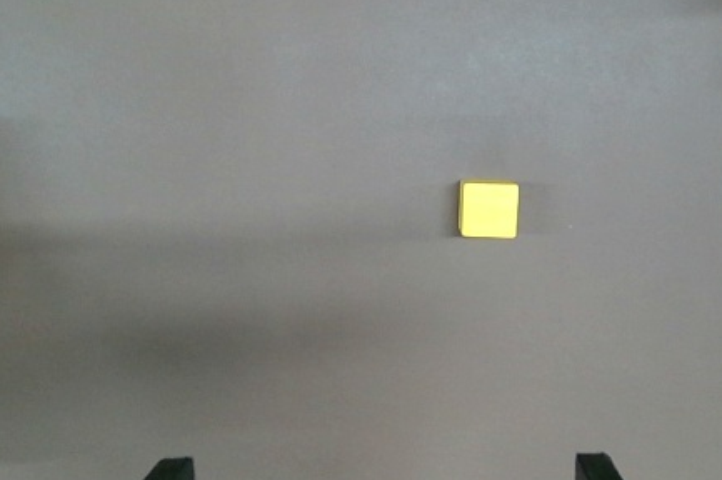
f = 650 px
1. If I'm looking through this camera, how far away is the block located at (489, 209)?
approx. 590 millimeters
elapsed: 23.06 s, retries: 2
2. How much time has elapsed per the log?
The elapsed time is 23.06 s.
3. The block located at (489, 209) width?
approx. 55 millimeters
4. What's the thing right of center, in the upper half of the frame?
A yellow block
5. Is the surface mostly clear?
Yes, most of the surface is empty.
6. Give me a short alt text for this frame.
Yellow block on a plain gray surface
